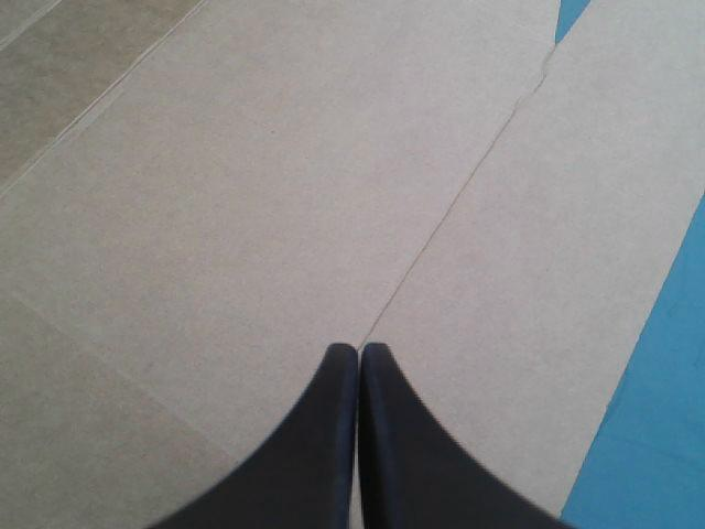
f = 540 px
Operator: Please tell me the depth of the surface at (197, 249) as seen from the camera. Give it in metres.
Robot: 0.259
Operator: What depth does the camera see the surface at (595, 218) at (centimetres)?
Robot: 26.3
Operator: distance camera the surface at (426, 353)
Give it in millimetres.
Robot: 236
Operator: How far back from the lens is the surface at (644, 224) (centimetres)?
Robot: 26.1
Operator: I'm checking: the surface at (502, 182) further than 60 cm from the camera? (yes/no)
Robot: no
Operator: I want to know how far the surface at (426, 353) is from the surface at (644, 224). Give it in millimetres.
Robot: 124
